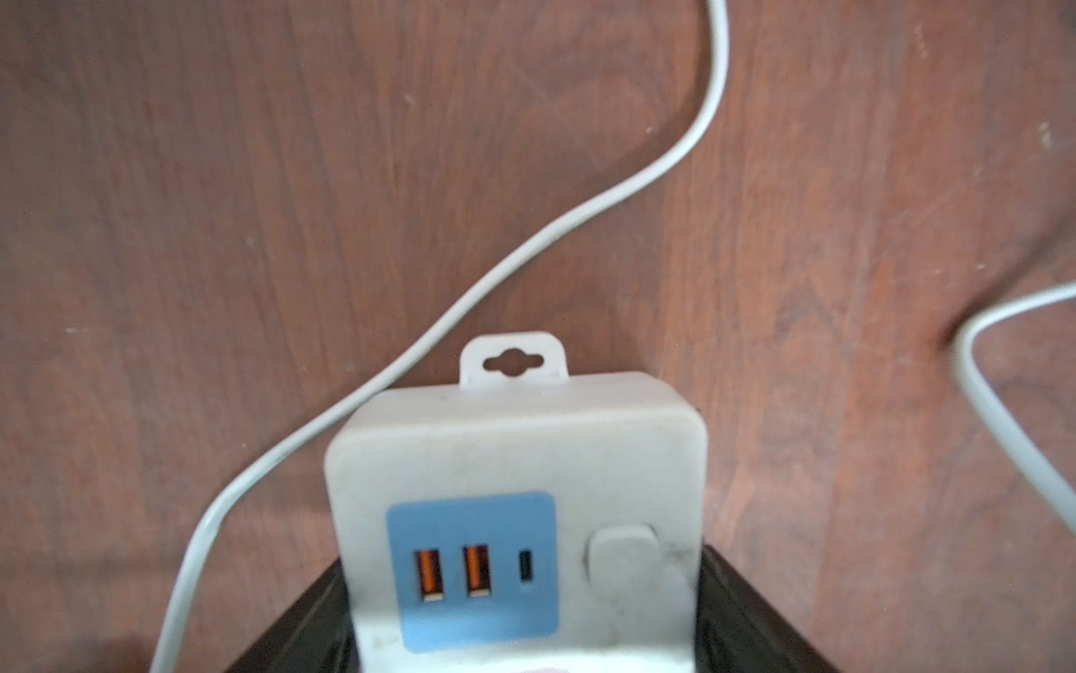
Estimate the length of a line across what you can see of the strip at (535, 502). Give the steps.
Real size ≈ 7.6 cm
Edges: (330, 502), (704, 502)
Size in pixels = 704 - 330 = 374 px
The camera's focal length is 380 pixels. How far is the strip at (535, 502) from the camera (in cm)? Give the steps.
Depth = focal length · real size / size in pixels = 380 · 7.6 / 374 = 7.7 cm
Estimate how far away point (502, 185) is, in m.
0.088
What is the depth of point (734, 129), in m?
0.089
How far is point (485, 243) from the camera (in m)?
0.091
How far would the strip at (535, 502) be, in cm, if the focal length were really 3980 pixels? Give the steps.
Depth = focal length · real size / size in pixels = 3980 · 7.6 / 374 = 80.9 cm
